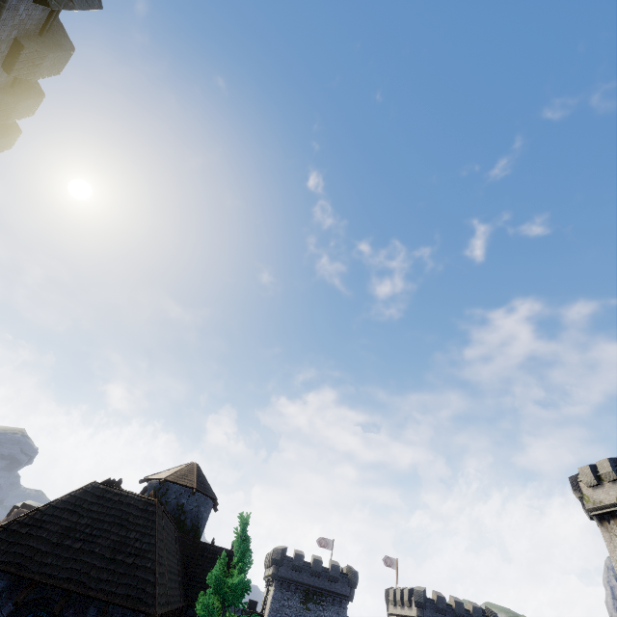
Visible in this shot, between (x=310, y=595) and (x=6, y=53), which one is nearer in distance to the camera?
(x=6, y=53)

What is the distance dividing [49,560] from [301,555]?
132 ft

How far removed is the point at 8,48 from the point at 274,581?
53.4 meters

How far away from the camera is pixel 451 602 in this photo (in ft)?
138

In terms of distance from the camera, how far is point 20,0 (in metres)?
7.99

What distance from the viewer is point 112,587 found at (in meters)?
10.4

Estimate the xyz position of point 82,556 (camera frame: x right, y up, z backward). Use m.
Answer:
(-8.05, -8.84, -10.98)

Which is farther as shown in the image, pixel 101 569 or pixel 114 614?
pixel 101 569

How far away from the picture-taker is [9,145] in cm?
1318

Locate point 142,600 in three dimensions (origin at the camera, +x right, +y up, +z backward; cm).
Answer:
(-558, -978, -1034)

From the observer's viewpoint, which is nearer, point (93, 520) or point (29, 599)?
point (29, 599)

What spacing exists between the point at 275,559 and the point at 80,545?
127ft

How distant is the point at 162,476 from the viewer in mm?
23688

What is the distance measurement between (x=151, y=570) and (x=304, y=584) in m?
39.3

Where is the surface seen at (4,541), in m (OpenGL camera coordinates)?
(-10.61, -8.12, -10.77)

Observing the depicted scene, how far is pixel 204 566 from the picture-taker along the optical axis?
20938 mm

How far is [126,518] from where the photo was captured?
1268cm

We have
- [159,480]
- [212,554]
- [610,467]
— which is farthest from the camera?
[610,467]

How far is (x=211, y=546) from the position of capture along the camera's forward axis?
22.3m

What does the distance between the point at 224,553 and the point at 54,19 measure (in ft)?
69.8

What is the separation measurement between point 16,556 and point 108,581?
3186 millimetres

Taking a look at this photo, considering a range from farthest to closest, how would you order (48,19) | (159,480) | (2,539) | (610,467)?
1. (610,467)
2. (159,480)
3. (2,539)
4. (48,19)

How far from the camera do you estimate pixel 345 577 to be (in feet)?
135
